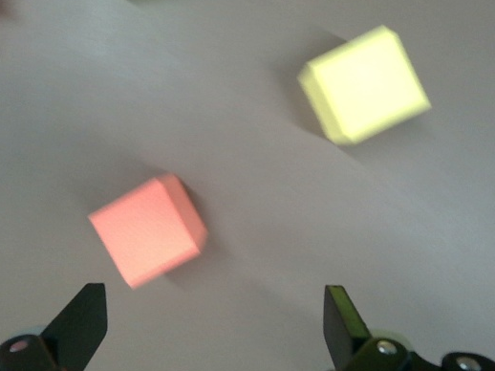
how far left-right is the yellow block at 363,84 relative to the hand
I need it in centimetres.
From here, 10.0 cm right.

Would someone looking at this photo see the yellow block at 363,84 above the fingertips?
Yes.

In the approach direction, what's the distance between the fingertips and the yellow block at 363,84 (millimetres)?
Approx. 111 mm.

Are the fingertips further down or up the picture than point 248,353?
The fingertips are further up in the picture.

